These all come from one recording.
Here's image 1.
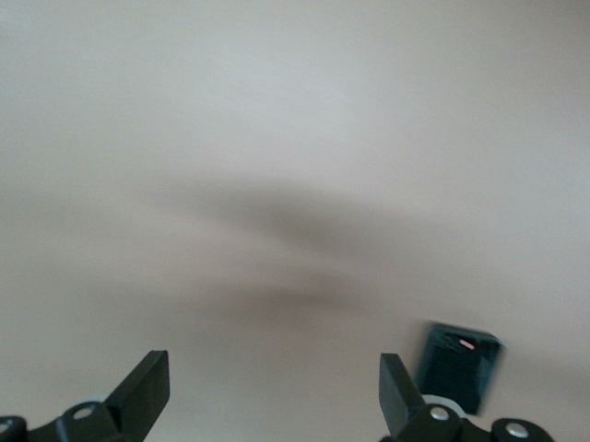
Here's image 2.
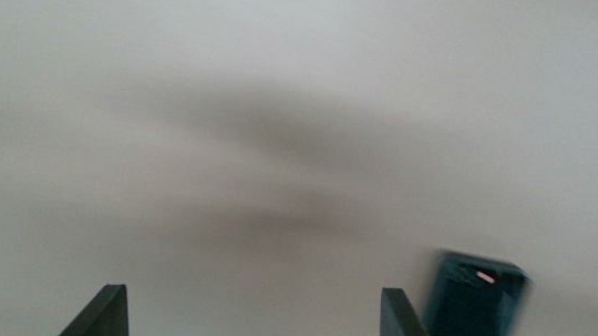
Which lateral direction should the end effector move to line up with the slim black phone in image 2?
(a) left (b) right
b
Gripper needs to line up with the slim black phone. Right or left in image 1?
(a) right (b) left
a
